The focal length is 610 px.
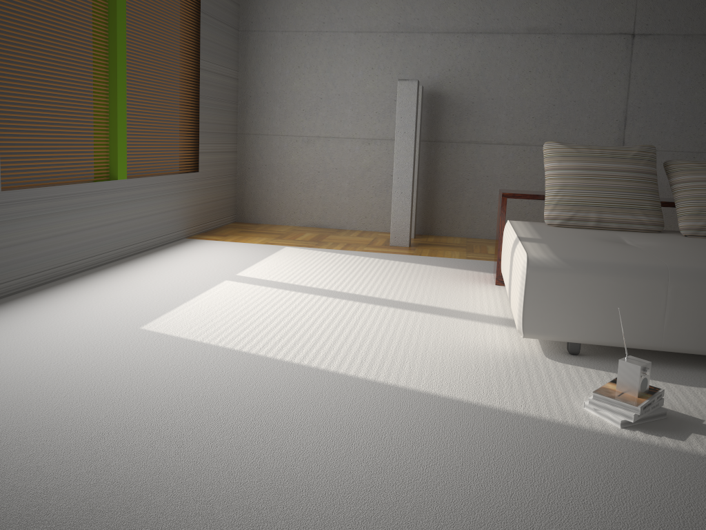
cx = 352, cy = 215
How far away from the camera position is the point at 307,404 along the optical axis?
2.45 meters

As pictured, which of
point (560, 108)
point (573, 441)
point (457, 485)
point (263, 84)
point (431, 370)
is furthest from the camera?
point (263, 84)

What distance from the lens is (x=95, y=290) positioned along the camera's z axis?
4069 mm

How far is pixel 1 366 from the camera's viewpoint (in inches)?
107

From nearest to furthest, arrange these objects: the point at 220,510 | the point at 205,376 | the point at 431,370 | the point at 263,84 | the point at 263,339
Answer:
the point at 220,510, the point at 205,376, the point at 431,370, the point at 263,339, the point at 263,84

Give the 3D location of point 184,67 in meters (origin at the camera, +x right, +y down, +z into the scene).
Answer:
(-1.79, -1.57, 6.46)

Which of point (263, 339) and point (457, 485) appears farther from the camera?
point (263, 339)

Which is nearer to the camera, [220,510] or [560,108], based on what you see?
[220,510]

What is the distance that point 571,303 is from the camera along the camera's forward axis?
3.05 metres

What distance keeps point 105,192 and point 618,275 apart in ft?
12.3

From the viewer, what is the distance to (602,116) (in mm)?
6659

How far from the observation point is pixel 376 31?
7.00 m

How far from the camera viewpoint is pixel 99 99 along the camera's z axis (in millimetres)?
4766

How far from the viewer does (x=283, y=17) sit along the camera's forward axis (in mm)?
7187

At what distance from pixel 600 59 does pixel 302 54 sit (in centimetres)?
333

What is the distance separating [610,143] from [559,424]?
16.5ft

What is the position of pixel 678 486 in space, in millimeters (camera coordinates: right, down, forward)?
(1043, 868, 1956)

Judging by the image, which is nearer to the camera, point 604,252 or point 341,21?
point 604,252

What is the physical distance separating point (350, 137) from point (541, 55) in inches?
91.2

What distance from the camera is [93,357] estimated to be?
9.38 ft

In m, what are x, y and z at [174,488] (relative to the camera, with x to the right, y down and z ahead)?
(-0.54, 0.82, 1.83)

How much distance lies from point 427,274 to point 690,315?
2284 millimetres

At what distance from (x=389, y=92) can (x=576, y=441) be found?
534 cm
